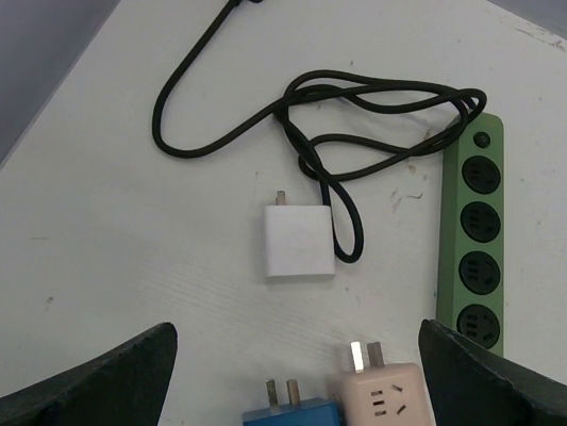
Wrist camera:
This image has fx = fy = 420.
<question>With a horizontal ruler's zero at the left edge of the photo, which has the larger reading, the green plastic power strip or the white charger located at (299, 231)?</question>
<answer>the green plastic power strip</answer>
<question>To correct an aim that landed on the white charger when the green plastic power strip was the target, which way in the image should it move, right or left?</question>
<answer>right</answer>
